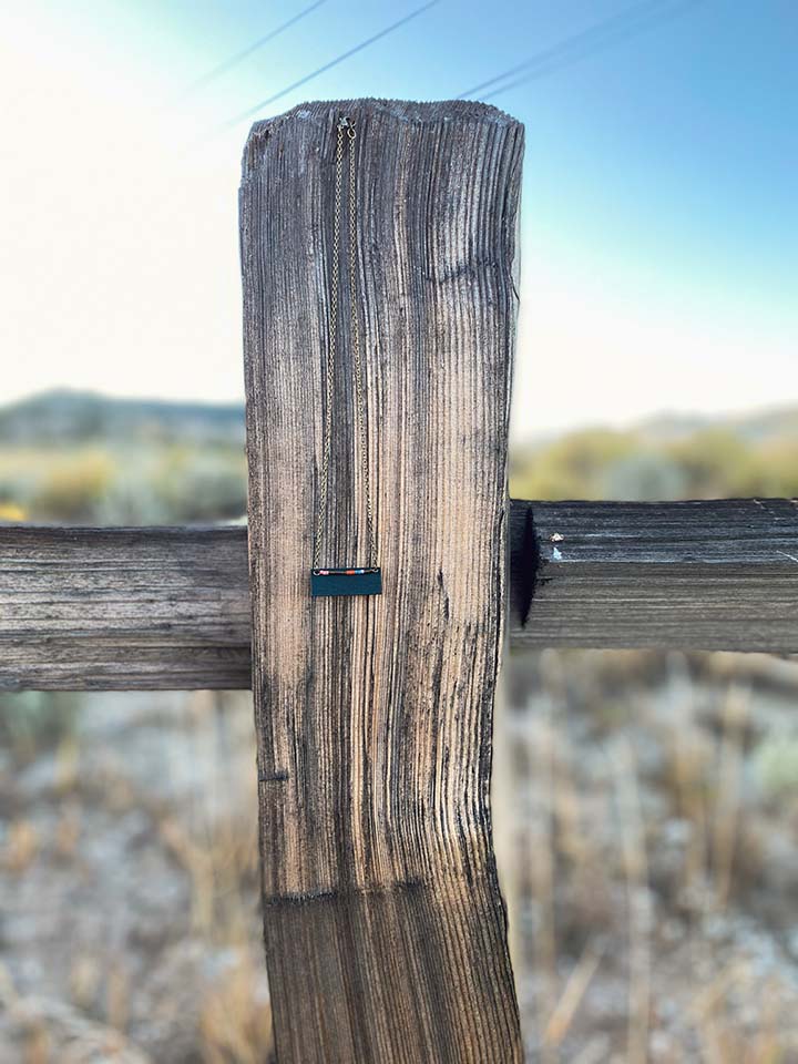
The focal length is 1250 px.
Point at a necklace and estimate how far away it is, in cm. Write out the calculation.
Location: (370, 569)
Edges: (344, 116), (344, 592)
Size in pixels = 592 - 116 = 476 px
Real size ≈ 23.5 cm
Distance from the camera = focal length × real size / size in pixels = 1250 × 23.5 / 476 = 61.7 cm
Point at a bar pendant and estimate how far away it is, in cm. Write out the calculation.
Location: (346, 581)
Edges: (310, 583), (381, 580)
Size in pixels = √((381 - 310)² + (583 - 580)²) = 71 px
Real size ≈ 3.5 cm
Distance from the camera = focal length × real size / size in pixels = 1250 × 3.5 / 71 = 61.6 cm
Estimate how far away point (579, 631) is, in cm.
71.9
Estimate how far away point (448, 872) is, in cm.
64.3
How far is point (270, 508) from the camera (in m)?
0.623
